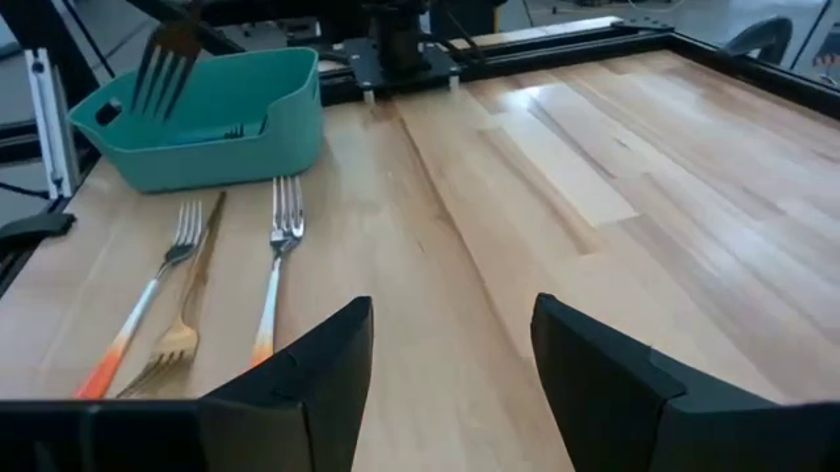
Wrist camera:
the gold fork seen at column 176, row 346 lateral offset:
Left: 6 inches.
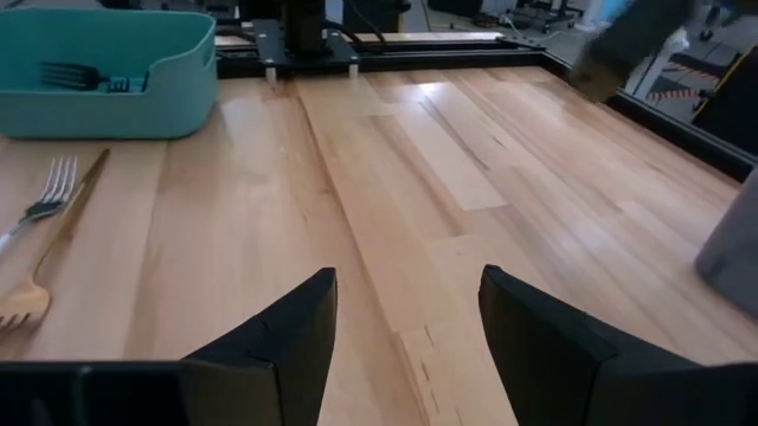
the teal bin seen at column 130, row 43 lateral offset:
Left: 11 inches.
